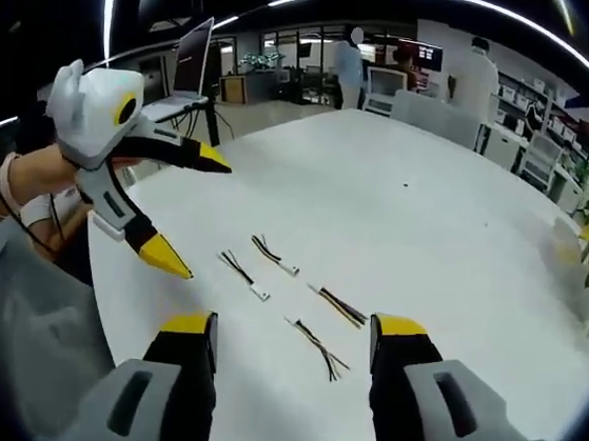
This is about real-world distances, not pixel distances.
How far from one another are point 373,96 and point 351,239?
2.41 meters

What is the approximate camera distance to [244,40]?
4.50m

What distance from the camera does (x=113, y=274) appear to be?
262 mm

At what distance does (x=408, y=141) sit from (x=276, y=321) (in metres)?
0.74

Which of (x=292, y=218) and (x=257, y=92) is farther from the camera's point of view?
(x=257, y=92)

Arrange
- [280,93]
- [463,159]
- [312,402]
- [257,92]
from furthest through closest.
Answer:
[280,93] → [257,92] → [463,159] → [312,402]

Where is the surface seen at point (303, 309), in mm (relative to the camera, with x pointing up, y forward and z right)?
(-105, 244, 12)

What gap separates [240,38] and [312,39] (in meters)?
1.97

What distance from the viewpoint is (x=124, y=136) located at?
149 mm

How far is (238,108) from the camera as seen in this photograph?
3937 mm

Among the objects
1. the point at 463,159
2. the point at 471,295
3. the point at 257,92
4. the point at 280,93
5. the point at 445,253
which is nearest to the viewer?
the point at 471,295

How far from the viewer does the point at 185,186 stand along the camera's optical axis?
448mm

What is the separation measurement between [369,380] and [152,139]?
330 mm

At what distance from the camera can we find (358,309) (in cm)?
24.2

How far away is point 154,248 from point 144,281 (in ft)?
0.55

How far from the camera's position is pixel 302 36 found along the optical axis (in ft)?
14.05

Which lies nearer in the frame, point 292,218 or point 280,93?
point 292,218

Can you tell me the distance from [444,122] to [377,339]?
1.09m

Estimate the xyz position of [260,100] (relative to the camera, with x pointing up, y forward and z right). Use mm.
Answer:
(2679, 4383, -737)

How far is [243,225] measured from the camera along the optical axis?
1.161ft

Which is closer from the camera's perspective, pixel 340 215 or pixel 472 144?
pixel 340 215

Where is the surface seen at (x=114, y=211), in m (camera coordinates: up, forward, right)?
(0.007, 0.133, -0.143)

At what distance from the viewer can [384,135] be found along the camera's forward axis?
72.4 centimetres
